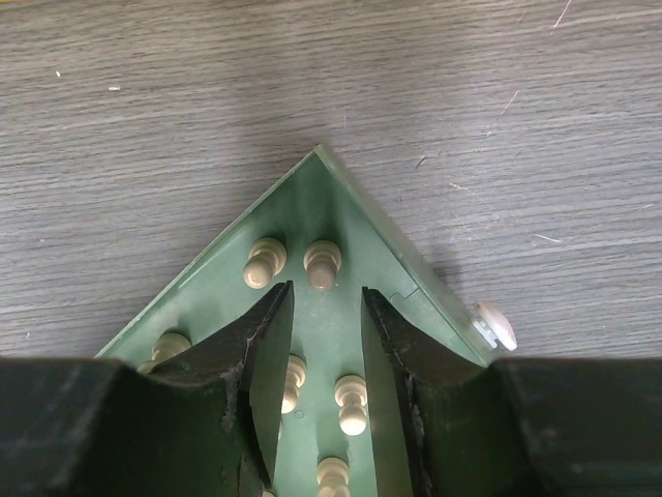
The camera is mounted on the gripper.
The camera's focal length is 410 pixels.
Which has the larger depth value, pixel (552, 332) or pixel (498, 95)?
Answer:
pixel (552, 332)
Which has the larger depth value, pixel (439, 178) or pixel (32, 383)?
Answer:
pixel (439, 178)
Which has the larger depth value, pixel (348, 130) or pixel (307, 432)?
Answer:
pixel (307, 432)
What distance is pixel (632, 33) from the camera at?
Answer:
15 cm
